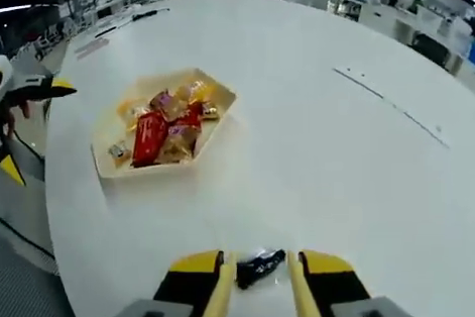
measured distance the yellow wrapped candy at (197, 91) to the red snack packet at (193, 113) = 0.034 m
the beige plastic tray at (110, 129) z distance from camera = 0.256 m
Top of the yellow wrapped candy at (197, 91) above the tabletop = 0.040 m
